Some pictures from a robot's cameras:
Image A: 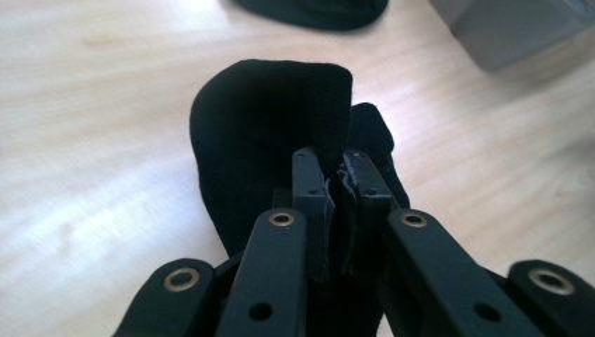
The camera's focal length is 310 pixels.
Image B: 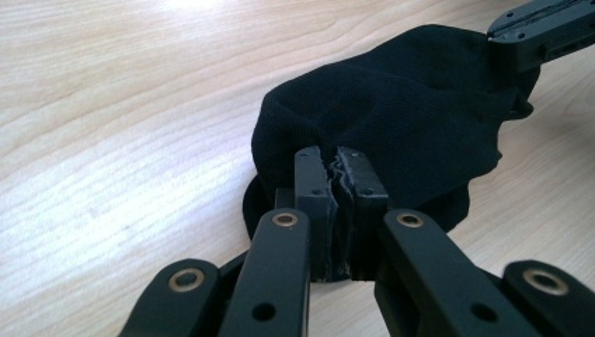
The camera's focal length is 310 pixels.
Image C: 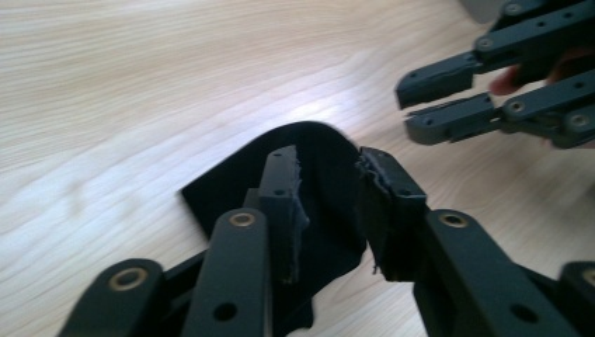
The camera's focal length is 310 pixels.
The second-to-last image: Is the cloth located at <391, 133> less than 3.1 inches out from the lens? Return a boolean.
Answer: false
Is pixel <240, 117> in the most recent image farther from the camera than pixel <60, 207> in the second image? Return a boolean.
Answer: true
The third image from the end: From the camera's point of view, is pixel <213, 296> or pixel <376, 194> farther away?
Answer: pixel <376, 194>
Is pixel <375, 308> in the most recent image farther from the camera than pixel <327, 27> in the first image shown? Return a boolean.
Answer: false
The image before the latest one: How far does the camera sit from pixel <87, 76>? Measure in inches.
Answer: 6 inches
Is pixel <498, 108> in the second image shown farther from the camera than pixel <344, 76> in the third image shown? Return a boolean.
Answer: false
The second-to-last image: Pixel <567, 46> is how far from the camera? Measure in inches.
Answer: 5 inches
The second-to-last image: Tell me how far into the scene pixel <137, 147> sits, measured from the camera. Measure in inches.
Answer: 6 inches
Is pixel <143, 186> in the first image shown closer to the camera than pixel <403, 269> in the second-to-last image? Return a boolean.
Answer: false
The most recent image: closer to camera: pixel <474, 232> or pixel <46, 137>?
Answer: pixel <474, 232>
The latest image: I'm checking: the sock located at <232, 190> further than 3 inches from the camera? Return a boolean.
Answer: true
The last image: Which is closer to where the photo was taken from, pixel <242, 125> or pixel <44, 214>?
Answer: pixel <44, 214>
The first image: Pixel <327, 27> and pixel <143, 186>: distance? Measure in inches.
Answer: 7 inches
